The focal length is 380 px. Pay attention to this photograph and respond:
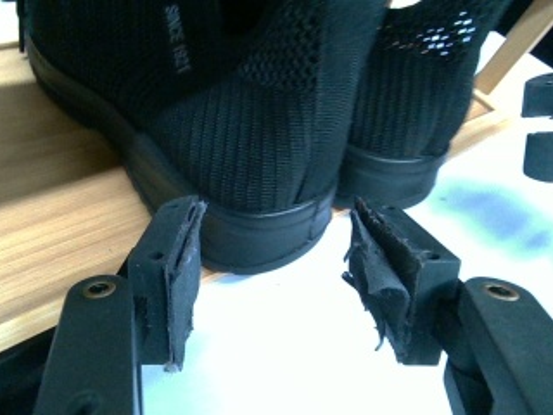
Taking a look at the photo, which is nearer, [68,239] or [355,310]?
[68,239]

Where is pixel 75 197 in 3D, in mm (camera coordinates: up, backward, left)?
(5, -182, 103)

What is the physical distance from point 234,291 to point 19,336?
9.0 centimetres

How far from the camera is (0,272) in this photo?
15.0 centimetres

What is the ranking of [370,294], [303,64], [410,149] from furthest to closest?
[410,149] > [303,64] > [370,294]

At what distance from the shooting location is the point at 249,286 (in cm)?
18.4

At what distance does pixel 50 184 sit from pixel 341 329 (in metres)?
0.163

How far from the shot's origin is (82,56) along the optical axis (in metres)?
0.174

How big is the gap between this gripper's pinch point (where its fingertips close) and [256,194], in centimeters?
3.4

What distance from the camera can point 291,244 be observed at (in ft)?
0.538

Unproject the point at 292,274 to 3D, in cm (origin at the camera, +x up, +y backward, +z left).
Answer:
(-3.4, -19.6, -0.8)

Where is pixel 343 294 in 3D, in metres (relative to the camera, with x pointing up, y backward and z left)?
(-0.045, -0.197, -0.034)

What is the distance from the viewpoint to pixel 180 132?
0.149m

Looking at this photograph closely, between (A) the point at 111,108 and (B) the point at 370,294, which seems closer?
(B) the point at 370,294

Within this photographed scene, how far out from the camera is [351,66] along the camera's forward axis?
0.125 metres

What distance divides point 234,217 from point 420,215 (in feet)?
0.485

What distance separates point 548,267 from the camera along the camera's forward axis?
252 mm

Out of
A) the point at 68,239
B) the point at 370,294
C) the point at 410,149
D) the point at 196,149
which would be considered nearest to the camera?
the point at 370,294

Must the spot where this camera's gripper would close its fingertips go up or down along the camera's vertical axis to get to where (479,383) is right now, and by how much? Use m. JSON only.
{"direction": "down", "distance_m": 0.025}

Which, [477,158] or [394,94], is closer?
[394,94]

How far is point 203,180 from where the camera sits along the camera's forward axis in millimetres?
147

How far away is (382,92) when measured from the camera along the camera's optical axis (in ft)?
0.594

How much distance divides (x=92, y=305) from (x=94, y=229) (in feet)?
0.410

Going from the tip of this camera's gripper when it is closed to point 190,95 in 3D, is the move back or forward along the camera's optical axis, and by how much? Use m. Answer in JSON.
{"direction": "forward", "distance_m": 0.034}

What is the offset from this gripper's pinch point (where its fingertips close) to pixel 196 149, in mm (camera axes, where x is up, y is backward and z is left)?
(29, -33, 33)

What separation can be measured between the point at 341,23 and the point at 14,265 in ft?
0.528

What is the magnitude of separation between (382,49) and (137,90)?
0.114 metres
